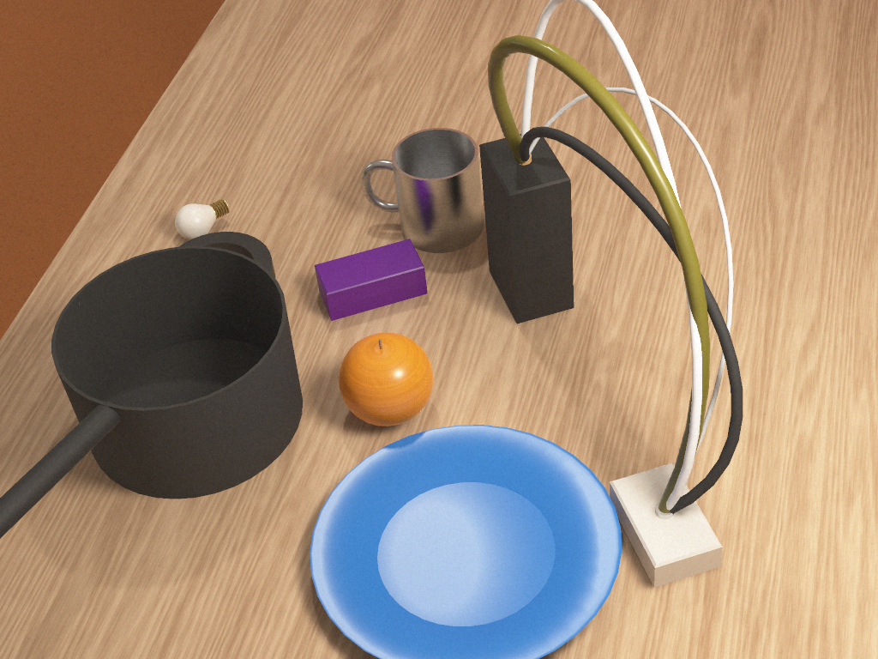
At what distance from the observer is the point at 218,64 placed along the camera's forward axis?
170.7 cm

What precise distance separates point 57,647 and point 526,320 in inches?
20.07

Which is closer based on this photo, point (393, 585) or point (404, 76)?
point (393, 585)

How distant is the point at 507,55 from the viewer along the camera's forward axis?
111.7 cm

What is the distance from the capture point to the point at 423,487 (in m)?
1.206

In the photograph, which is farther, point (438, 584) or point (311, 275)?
point (311, 275)

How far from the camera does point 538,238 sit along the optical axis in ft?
4.202

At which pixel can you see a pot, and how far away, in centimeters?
(168, 358), 134.7 centimeters

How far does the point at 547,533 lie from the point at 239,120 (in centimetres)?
68.4

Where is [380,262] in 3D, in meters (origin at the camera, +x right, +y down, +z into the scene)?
(-0.056, -0.064, 1.371)

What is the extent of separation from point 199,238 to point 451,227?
254mm

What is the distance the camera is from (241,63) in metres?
1.705

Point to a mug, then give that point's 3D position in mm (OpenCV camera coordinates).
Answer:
(434, 202), at (-5, -123, 1383)

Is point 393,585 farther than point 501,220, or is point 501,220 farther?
point 501,220

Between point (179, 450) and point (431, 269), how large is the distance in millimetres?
348

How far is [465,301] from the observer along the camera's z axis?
4.510 feet

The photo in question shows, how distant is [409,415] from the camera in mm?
1238

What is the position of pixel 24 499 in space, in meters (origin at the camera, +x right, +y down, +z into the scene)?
(-0.308, 0.126, 1.067)

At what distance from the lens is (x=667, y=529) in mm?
1124
